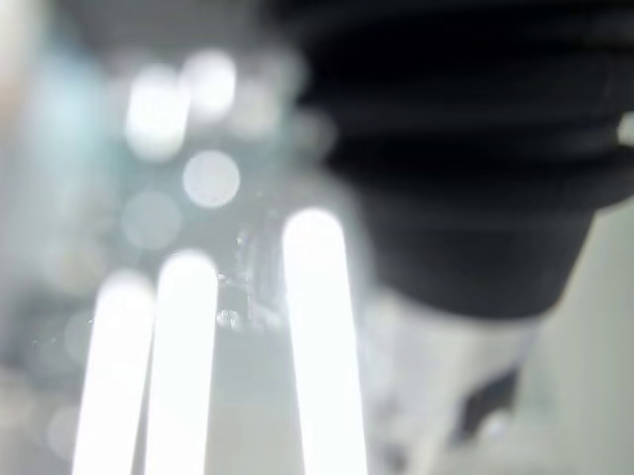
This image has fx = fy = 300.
> Could you check which is nearer to the camera, point (x=116, y=122) or point (x=233, y=25)?
point (x=233, y=25)
> Point (x=242, y=46) — depth? Answer in inches. Leave out the unit.
8.8
> Between point (x=80, y=120) and point (x=484, y=129), how far is it? Answer in inches. Leave out the unit.
12.9
> Need depth of point (x=317, y=212) from the camera. Answer in inches. Leave out the unit.
4.2
> Which one is deeper in the image, point (x=80, y=120) or point (x=484, y=129)?
point (x=80, y=120)
> I want to know how far point (x=364, y=167) is from the camera. Answer in inches. Leave out the unit.
3.6
> Compute the norm of the vector from point (x=317, y=212) to point (x=233, y=25). Answer in inches. Leave out the unit.
7.8
> Checking: how far is point (x=364, y=167) from point (x=116, y=122)? Answer in inches. Leave out the unit.
11.2
